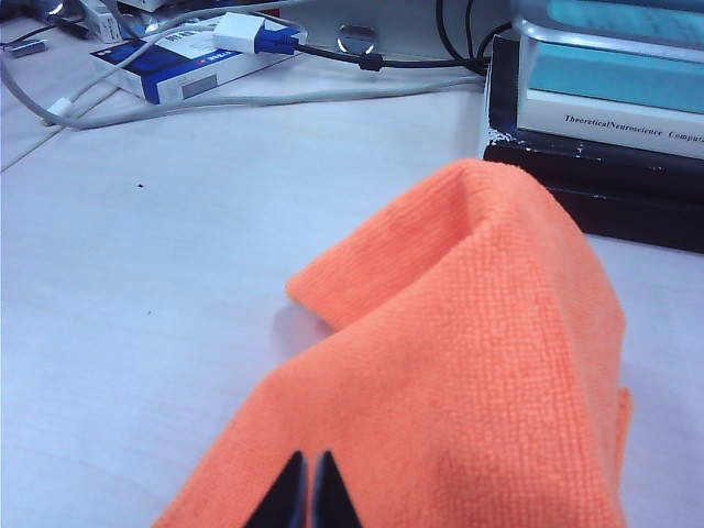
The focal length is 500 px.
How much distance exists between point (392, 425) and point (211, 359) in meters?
0.120

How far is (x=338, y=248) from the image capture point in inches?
8.25

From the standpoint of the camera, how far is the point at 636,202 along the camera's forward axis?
31.4 cm

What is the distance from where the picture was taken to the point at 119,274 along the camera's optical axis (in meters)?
0.280

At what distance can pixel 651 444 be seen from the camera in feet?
0.724

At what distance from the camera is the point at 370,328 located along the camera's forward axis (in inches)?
6.16

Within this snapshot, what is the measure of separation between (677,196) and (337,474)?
0.314 meters

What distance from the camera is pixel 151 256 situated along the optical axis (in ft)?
0.959

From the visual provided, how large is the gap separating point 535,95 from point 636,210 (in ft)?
0.319

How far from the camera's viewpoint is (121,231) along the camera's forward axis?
0.308 m

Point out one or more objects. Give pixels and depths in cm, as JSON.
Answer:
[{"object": "rag", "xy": [472, 351], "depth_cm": 13.2}]

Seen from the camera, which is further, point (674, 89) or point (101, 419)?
point (674, 89)

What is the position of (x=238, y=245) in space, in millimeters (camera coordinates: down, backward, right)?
(-10, -303, -73)

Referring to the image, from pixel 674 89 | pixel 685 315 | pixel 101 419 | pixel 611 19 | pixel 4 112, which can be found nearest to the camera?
pixel 101 419

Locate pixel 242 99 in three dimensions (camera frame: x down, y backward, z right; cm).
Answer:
(-14.5, -44.6, -10.3)

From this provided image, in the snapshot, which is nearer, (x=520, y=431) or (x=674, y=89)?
(x=520, y=431)

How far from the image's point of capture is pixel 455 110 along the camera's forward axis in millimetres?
461

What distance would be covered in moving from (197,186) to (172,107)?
0.408 feet
